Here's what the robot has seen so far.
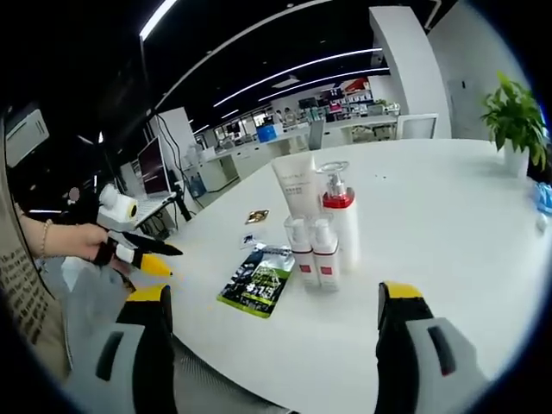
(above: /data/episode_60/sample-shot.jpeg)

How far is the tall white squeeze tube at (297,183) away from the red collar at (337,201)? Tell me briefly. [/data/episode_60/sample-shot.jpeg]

They're about 0.06 meters apart.

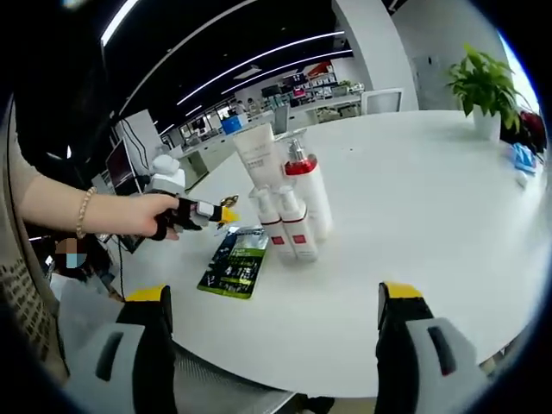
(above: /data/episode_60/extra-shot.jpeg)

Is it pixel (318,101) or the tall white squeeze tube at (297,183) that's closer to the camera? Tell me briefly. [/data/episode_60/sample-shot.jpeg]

That's the tall white squeeze tube at (297,183).

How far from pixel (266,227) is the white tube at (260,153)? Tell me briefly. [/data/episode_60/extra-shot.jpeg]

I get 0.09 meters.

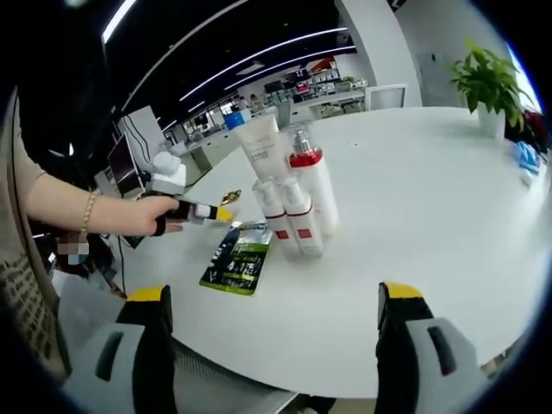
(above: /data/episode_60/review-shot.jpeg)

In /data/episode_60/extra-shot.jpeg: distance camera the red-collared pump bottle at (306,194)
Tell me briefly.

It's 0.23 meters away.

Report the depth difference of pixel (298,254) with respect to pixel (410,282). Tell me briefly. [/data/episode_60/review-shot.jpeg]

0.10 meters behind.

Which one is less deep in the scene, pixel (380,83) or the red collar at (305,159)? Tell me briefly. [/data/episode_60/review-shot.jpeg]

The red collar at (305,159) is the nearer one.

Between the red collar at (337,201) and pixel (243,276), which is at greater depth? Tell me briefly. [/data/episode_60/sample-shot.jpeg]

Pixel (243,276) sits farther back.

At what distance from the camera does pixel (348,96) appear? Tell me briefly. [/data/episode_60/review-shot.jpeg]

Pixel (348,96) sits about 2.08 meters away.

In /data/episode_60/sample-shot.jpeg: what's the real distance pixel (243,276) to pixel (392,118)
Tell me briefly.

My estimate is 2.80 meters.

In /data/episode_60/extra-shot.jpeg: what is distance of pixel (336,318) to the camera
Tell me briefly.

0.17 meters from the camera.

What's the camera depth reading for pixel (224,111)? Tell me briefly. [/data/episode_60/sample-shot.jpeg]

It's about 5.13 meters away.

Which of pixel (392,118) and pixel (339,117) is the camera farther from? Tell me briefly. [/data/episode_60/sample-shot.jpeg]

Pixel (339,117) is the more distant one.

